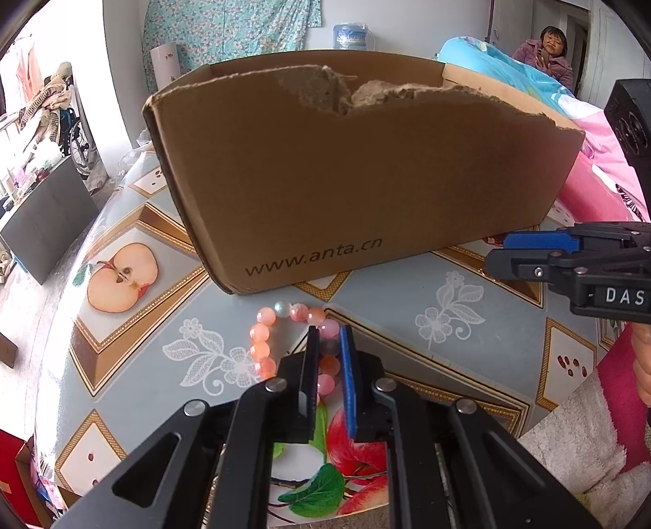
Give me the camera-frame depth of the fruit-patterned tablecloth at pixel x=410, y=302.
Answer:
14.2 cm.
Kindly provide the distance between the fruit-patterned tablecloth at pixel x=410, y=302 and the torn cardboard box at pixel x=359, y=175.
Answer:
7.8 cm.
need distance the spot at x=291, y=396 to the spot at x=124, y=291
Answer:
14.7 cm.
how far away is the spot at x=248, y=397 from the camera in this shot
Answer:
7.0 cm.
